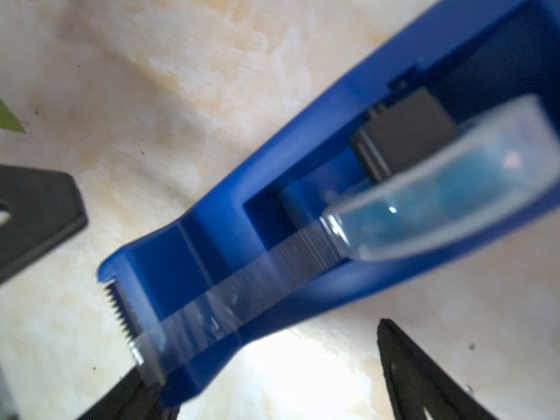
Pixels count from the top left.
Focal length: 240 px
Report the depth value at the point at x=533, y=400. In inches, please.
4.5 in or so.
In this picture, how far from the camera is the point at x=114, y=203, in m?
Approximately 0.143 m.
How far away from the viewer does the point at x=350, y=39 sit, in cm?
Around 12.2 cm.
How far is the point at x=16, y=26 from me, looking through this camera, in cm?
15.0 cm from the camera.
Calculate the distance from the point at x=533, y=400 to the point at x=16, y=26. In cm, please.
About 35.3 cm, straight-line.
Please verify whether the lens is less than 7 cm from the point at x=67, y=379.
Nope
